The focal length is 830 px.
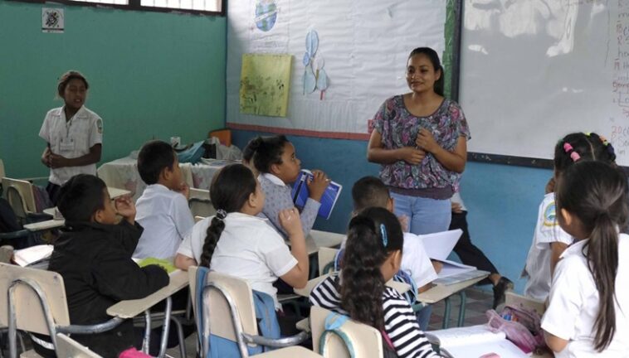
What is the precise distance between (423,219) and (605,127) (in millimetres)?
1390

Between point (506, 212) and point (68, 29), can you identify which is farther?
point (68, 29)

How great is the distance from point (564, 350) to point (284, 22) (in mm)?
4824

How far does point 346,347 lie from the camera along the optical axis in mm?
2211

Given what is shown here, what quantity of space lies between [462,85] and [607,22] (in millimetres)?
1008

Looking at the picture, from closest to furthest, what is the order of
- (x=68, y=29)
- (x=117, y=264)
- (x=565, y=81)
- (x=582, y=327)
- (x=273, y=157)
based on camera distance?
(x=582, y=327) → (x=117, y=264) → (x=273, y=157) → (x=565, y=81) → (x=68, y=29)

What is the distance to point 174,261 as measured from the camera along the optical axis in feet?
10.5

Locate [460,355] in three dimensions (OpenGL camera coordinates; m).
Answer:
(0.40, -0.48, -2.27)

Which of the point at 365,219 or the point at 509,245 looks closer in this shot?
the point at 365,219

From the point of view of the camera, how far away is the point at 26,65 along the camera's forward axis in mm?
5824

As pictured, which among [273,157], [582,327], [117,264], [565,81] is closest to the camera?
[582,327]

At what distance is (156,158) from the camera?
12.1ft

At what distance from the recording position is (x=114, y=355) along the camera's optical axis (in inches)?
114

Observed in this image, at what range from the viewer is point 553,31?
4.73m

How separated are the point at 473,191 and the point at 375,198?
2266mm

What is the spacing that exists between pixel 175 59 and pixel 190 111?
1.47 feet

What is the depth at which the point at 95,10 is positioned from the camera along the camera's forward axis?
20.2 ft

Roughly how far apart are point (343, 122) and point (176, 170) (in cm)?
252

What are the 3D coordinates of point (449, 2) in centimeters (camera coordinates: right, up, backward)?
(85, 111, -523)

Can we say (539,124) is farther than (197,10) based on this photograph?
No

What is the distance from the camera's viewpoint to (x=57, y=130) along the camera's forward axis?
17.1 ft

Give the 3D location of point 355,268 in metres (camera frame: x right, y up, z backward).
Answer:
(0.11, -0.25, -2.32)

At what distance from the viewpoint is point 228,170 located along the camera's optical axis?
9.93 ft
